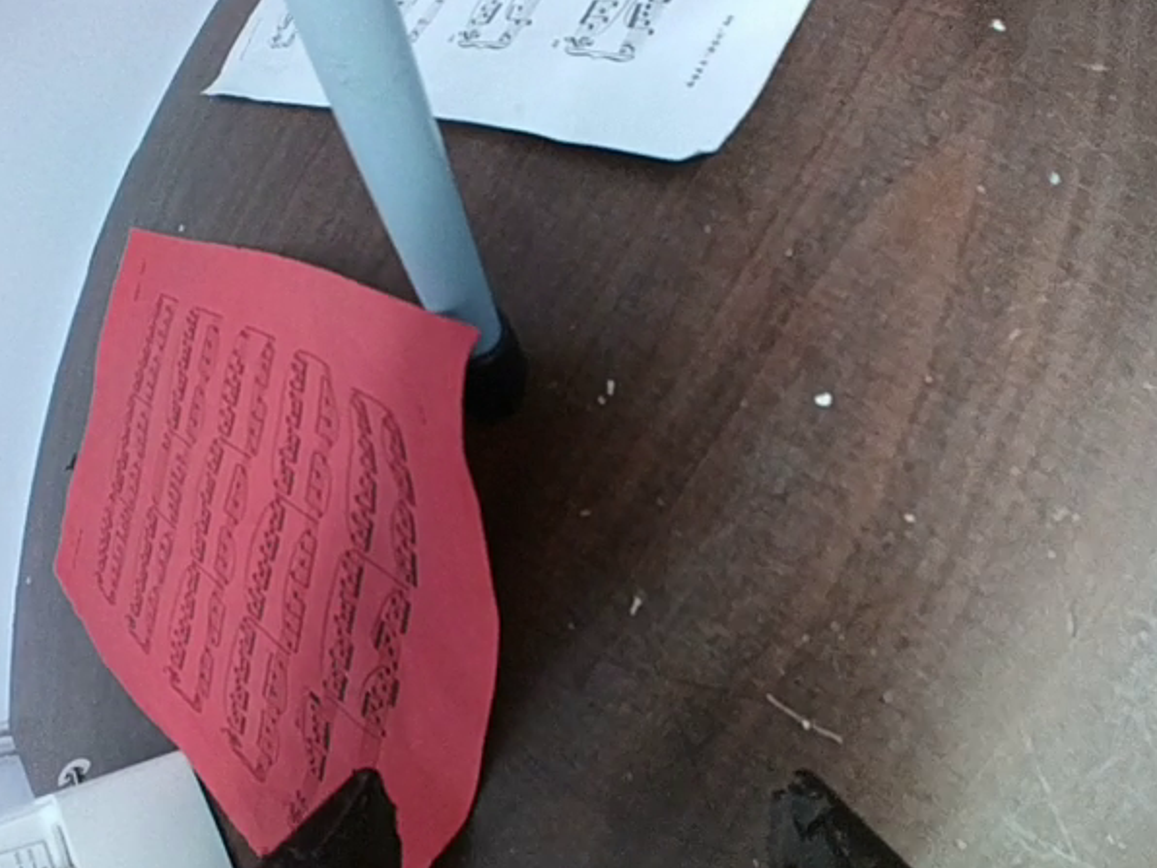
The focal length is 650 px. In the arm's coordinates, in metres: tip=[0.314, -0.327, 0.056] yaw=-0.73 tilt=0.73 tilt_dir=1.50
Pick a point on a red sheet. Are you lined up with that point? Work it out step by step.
Red sheet: at (268, 548)
Where the gripper would land if lowered straight down: (684, 740)
Error right in the picture ≈ -0.144 m
Error up in the picture ≈ 0.041 m
Picture right, in the arm's axes = (cos(yaw), sin(yaw)) = (cos(-0.73), sin(-0.73)) = (0.745, -0.667)
Picture up, in the arm's axes = (-sin(yaw), cos(yaw)) = (0.667, 0.745)
Move = error right · picture right + error up · picture up = -0.144 · (0.745, -0.667) + 0.041 · (0.667, 0.745) = (-0.080, 0.127) m
New position = tip + move = (0.314, -0.327) + (-0.080, 0.127) = (0.234, -0.200) m
Distance to move = √((-0.080)² + 0.127²) = 0.150 m
Lined up (within 0.02 m)? 0.150 ≥ 0.02, so no
